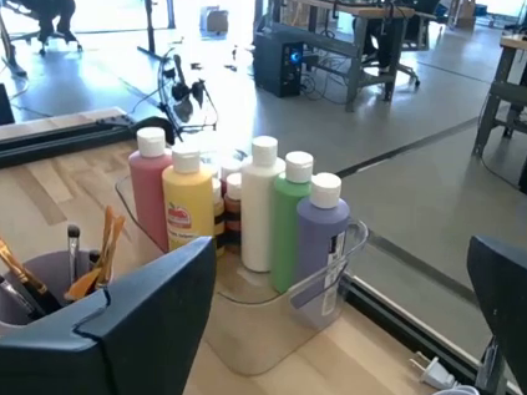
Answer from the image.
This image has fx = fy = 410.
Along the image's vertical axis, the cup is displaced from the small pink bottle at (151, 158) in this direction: down.
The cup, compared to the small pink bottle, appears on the left side in the image.
